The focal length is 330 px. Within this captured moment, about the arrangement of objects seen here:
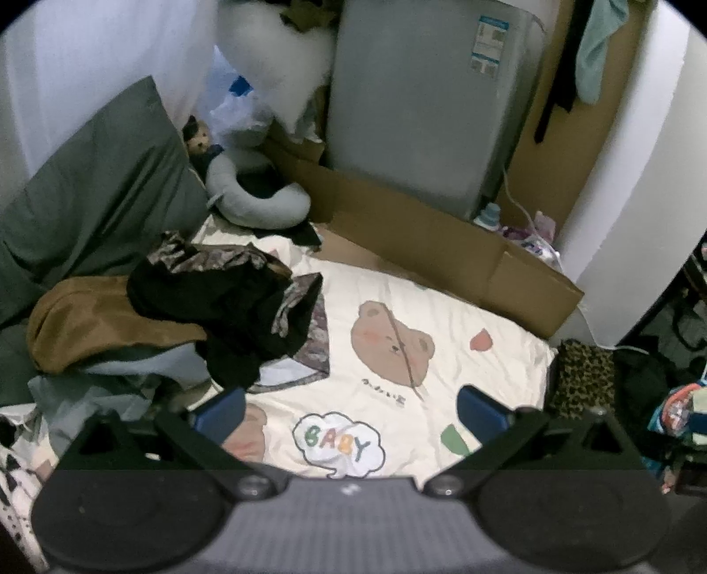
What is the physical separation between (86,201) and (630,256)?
3.962ft

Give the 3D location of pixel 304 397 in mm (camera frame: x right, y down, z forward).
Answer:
(-91, 168, 630)

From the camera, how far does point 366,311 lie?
2.598 ft

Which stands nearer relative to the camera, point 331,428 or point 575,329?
point 331,428

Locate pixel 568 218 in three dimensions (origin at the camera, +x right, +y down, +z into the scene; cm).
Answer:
(69.1, -29.7, 84.4)

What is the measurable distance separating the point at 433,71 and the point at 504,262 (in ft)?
1.602

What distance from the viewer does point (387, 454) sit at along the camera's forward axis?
1.872ft

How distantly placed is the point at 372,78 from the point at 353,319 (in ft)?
1.979

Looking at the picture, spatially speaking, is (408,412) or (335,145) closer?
(408,412)

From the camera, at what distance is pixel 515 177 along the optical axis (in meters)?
0.862

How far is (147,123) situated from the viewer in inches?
22.03

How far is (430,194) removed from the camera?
2.655 feet

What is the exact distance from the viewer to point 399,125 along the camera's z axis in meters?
0.717

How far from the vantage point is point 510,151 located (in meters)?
0.818

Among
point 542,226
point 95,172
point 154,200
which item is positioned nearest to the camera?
point 95,172

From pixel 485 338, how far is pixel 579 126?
2.228 feet

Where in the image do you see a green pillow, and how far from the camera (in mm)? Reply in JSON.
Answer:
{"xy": [97, 186], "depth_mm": 509}

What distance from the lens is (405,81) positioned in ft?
2.063
